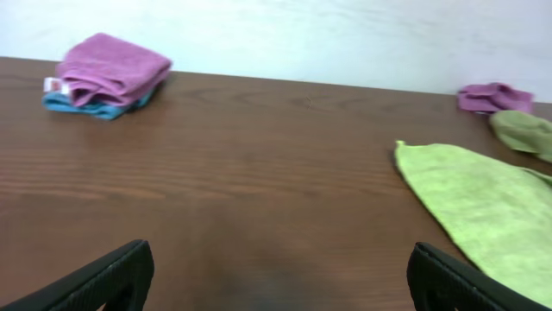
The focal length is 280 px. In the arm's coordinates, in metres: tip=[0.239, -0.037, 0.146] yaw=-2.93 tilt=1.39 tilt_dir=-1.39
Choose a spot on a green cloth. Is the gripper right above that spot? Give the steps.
Green cloth: pixel (486, 197)
Going straight down, the gripper lands: below the image
Offset right in the image ≈ 0.329 m
Offset up in the image ≈ 0.229 m
Image right, in the arm's axes = (cos(yaw), sin(yaw)) = (cos(-2.93), sin(-2.93)) = (-0.978, -0.210)
Image up, in the arm's axes = (-sin(yaw), cos(yaw)) = (0.210, -0.978)
Move = offset right * image right + offset up * image up = 0.329 * (-0.978, -0.210) + 0.229 * (0.210, -0.978) = (-0.274, -0.293) m
Target = tip + move = (0.239, -0.037) + (-0.274, -0.293) = (-0.035, -0.330) m
Length of the move = sqrt((-0.274)^2 + (-0.293)^2) = 0.401 m
Lined up (within 0.02 m)? 0.401 >= 0.02, so no
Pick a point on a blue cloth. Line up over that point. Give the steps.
Blue cloth: pixel (56, 102)
Going straight down, the gripper lands: below the image
Offset right in the image ≈ -0.296 m
Offset up in the image ≈ 0.307 m
Image right, in the arm's axes = (cos(yaw), sin(yaw)) = (cos(-2.93), sin(-2.93)) = (-0.978, -0.210)
Image up, in the arm's axes = (-sin(yaw), cos(yaw)) = (0.210, -0.978)
Move = offset right * image right + offset up * image up = -0.296 * (-0.978, -0.210) + 0.307 * (0.210, -0.978) = (0.354, -0.238) m
Target = tip + move = (0.239, -0.037) + (0.354, -0.238) = (0.593, -0.275) m
Length of the move = sqrt(0.354^2 + (-0.238)^2) = 0.427 m
Lined up before moving (within 0.02 m)? 0.427 >= 0.02, so no
